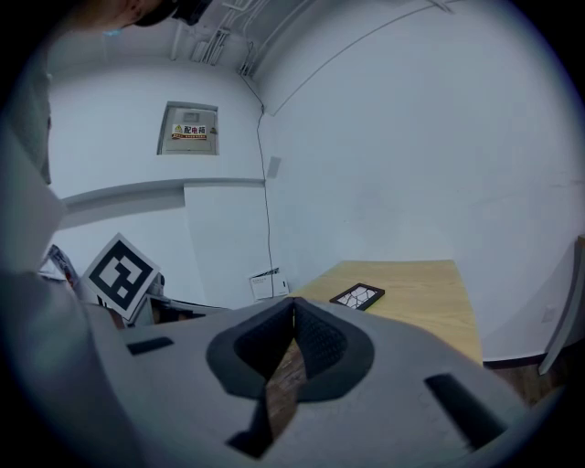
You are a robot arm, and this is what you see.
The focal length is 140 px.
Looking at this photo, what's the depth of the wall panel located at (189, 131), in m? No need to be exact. 0.79m
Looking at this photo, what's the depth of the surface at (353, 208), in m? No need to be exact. 0.73m
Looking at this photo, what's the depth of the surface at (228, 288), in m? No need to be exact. 0.91m
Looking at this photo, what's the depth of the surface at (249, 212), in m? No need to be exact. 1.08m
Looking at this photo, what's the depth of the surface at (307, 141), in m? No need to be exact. 0.87m
